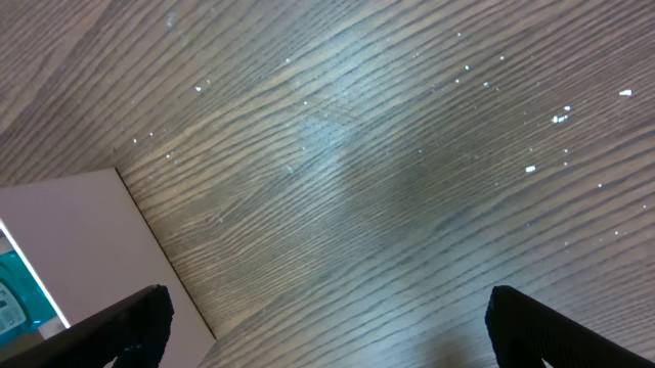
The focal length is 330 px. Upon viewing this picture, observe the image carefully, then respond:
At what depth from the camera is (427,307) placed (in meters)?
0.271

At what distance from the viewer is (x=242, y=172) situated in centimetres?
27.7

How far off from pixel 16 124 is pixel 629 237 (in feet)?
1.698

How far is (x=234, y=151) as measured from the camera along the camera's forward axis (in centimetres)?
27.4

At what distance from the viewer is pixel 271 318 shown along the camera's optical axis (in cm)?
29.9

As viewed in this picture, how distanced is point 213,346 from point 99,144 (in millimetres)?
214

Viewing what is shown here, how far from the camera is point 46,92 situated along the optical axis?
293 mm

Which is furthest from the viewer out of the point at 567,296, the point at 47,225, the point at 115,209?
the point at 115,209

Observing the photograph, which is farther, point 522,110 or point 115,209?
point 115,209

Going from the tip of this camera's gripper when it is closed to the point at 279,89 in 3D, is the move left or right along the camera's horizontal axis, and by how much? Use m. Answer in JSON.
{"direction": "left", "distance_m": 0.034}

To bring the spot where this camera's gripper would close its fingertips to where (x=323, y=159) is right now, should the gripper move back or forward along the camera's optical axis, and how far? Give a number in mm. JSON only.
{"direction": "forward", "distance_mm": 168}

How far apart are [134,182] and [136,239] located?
5.2cm

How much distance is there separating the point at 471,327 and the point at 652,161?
174 millimetres

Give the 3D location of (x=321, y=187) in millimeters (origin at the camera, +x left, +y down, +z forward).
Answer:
(2, 4, 268)

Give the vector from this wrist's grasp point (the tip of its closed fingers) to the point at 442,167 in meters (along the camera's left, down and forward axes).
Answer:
(-0.089, -0.046, 0.154)

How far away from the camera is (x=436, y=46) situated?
0.233 metres

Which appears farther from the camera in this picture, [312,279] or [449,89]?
[312,279]

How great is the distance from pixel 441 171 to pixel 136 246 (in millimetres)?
256

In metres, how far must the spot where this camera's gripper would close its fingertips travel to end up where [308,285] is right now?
0.199

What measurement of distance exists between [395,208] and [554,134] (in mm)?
122

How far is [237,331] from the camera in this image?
30.8 centimetres

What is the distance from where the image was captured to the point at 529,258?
25.0 centimetres

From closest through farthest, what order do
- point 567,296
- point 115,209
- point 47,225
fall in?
point 47,225 → point 567,296 → point 115,209

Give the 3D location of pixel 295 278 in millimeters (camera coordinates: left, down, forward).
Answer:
(25, 83, 287)

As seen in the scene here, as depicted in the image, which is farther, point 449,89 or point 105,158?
point 105,158

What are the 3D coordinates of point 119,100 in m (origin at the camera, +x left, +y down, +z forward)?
(0.176, -0.071, 0.283)

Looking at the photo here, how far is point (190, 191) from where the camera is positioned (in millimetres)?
288
